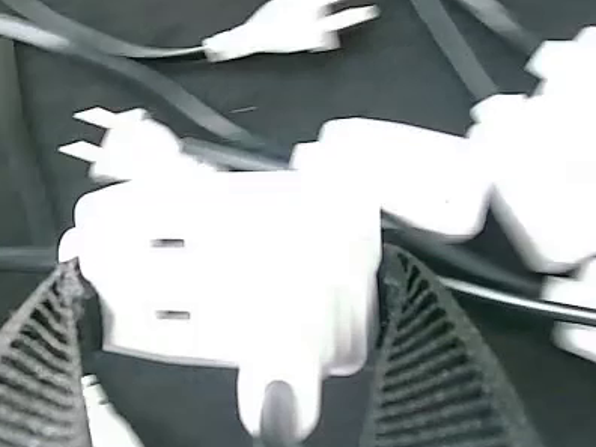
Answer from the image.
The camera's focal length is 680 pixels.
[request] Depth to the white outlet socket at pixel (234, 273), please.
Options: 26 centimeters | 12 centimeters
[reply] 12 centimeters
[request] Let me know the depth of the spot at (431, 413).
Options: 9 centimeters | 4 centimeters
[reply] 9 centimeters
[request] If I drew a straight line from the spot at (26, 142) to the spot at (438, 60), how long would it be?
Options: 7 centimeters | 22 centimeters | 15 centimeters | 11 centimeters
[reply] 15 centimeters
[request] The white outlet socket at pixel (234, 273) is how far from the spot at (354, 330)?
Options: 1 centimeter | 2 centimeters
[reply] 2 centimeters
